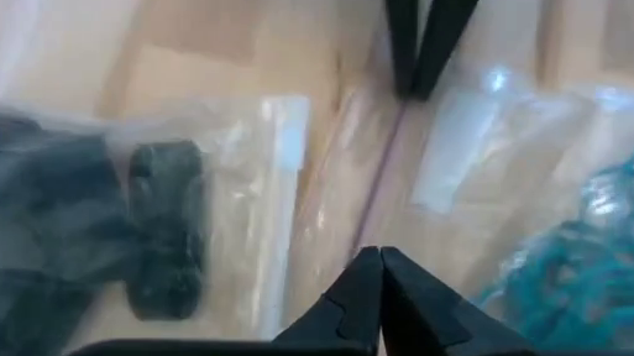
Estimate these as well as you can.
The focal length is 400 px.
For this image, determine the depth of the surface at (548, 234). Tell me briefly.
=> About 13.9 cm from the camera.
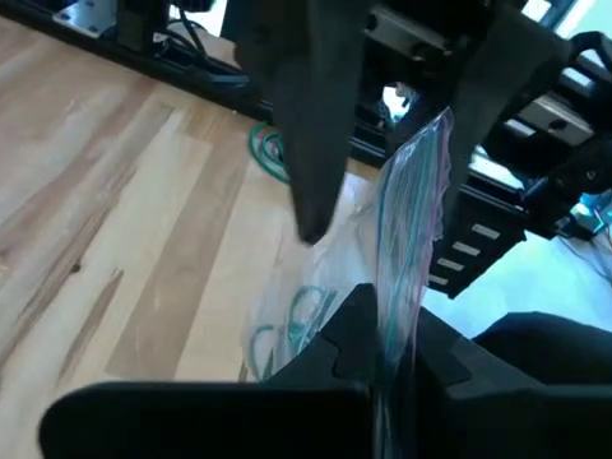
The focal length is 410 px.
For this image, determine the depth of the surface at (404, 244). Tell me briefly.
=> About 9.7 cm from the camera.
